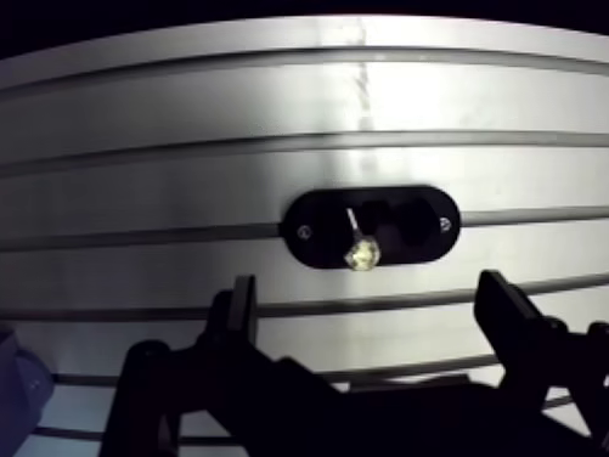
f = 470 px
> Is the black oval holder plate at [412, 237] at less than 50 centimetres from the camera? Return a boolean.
true
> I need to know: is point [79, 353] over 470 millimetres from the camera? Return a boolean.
false
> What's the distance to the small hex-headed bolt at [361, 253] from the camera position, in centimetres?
22.1
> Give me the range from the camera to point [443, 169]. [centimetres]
26.8
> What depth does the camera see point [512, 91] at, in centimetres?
26.0
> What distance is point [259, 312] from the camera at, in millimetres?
289
